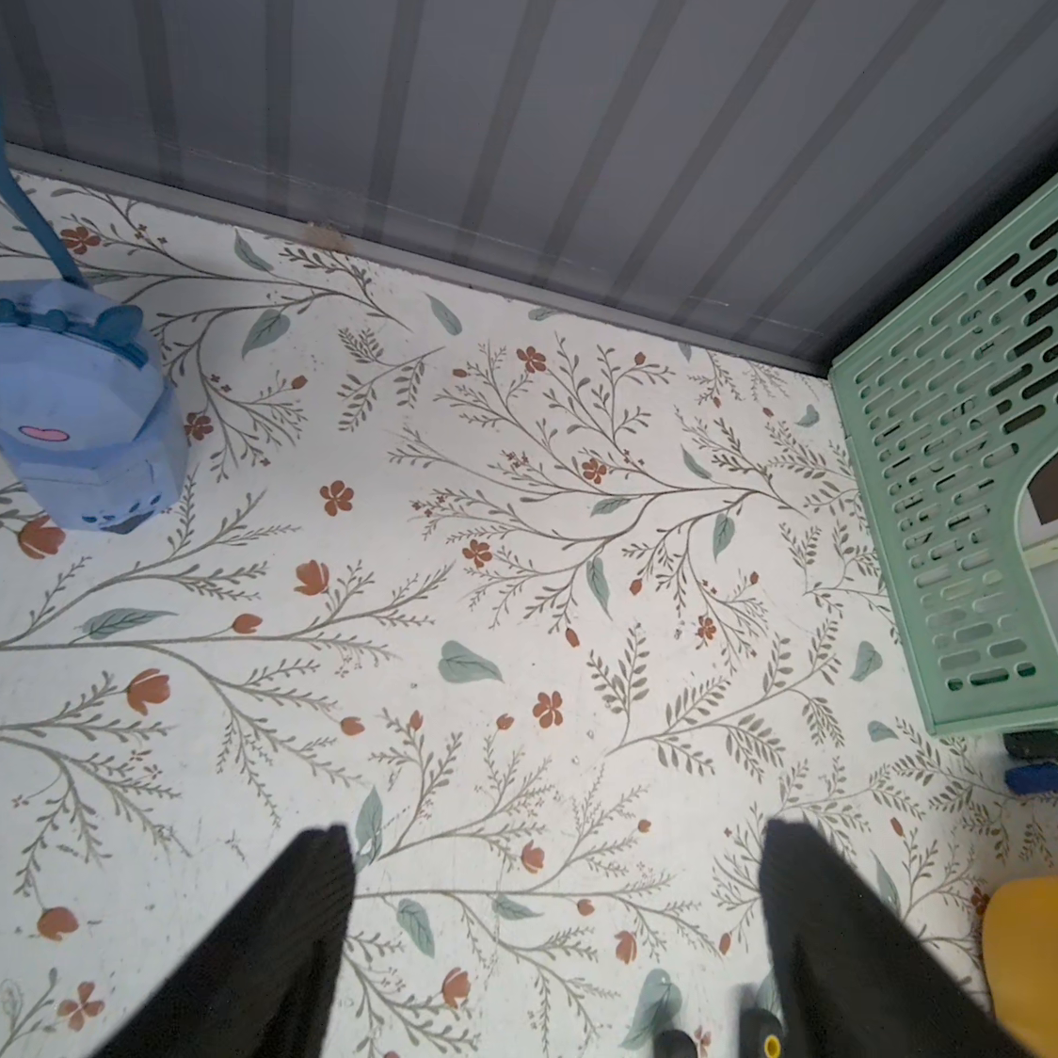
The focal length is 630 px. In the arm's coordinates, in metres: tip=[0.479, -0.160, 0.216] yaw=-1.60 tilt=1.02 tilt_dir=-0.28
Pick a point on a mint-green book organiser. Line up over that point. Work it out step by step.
Mint-green book organiser: pixel (965, 444)
Going straight down, the gripper lands at: (370, 864)
Error right in the picture ≈ 0.312 m
Error up in the picture ≈ 0.205 m
Picture right, in the arm's axes = (cos(yaw), sin(yaw)) = (cos(-1.60), sin(-1.60)) = (-0.029, -1.000)
Picture up, in the arm's axes = (-sin(yaw), cos(yaw)) = (1.000, -0.029)
Move = error right × picture right + error up × picture up = 0.312 × (-0.029, -1.000) + 0.205 × (1.000, -0.029) = (0.196, -0.318) m
Goal = tip + move = (0.479, -0.160) + (0.196, -0.318) = (0.675, -0.478) m
Distance to move = √(0.196² + (-0.318)²) = 0.374 m
Lined up to begin with (within 0.02 m)? 0.374 ≥ 0.02, so no
